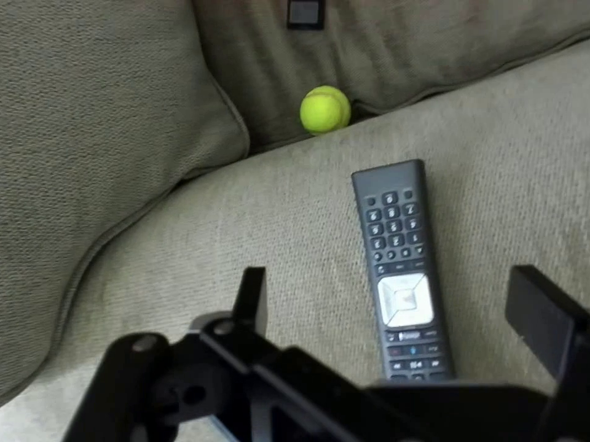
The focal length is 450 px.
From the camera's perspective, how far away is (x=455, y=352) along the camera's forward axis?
1.040 feet

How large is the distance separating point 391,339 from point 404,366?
0.02 meters

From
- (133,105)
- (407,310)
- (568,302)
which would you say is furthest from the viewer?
(133,105)

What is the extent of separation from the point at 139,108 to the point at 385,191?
0.24 metres

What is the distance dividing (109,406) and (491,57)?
568mm

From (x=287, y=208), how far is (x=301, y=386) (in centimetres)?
29.4

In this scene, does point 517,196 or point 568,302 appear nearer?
point 568,302

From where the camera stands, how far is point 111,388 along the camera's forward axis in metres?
0.09

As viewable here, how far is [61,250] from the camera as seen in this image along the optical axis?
37.9cm

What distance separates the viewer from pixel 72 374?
0.42 m

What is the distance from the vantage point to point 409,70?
0.56 m

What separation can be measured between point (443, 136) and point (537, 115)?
6.8 cm

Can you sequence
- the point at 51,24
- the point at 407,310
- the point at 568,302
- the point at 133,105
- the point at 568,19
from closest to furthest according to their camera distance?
the point at 568,302 < the point at 407,310 < the point at 51,24 < the point at 133,105 < the point at 568,19

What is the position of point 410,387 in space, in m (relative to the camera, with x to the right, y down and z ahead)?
(0.025, 0.035, 0.095)

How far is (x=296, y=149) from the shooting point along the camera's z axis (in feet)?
1.44

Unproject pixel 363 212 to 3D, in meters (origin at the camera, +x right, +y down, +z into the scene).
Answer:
(0.048, -0.006, 0.315)

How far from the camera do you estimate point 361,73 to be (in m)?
0.56

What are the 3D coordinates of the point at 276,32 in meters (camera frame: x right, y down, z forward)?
(-0.023, -0.236, 0.566)

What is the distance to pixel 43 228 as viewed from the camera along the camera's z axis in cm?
36.1

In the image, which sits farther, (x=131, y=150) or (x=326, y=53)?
(x=326, y=53)

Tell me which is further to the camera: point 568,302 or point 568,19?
point 568,19

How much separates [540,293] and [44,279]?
1.198 ft

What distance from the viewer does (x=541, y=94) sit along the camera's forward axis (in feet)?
1.13
